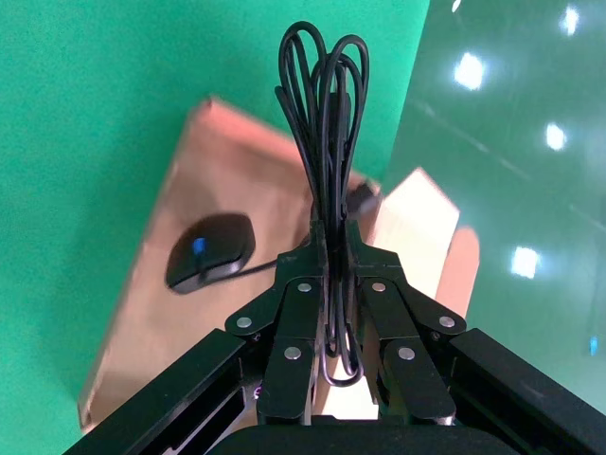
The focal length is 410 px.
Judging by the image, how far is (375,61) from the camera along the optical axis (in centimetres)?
45.3

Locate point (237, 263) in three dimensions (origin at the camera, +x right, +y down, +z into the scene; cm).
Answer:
(-4.8, 2.7, 30.4)

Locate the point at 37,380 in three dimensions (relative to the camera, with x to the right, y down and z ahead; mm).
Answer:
(-186, 107, 289)

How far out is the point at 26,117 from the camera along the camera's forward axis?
0.288 metres

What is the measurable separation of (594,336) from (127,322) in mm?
2035

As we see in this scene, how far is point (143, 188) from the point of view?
0.328 meters

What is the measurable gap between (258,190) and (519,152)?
1416mm

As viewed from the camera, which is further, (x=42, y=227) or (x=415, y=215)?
(x=415, y=215)

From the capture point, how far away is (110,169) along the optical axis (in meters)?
0.315

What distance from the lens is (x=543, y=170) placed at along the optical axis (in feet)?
5.173

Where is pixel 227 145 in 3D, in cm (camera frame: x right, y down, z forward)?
(-6.6, -7.2, 36.4)

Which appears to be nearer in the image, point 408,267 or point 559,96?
point 408,267

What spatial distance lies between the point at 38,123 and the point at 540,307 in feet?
5.617

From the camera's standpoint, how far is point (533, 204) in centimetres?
154.3

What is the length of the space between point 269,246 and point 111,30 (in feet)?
0.703

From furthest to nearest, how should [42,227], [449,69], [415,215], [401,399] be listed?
[449,69]
[415,215]
[42,227]
[401,399]

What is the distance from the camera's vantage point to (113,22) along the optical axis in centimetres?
31.7

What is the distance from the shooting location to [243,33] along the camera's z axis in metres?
0.373

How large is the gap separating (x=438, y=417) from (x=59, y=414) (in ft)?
1.030

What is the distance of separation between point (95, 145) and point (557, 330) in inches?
71.33

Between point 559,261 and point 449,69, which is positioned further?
point 559,261

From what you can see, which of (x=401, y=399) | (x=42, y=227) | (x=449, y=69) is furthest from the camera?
(x=449, y=69)

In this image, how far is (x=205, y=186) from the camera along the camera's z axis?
0.353m
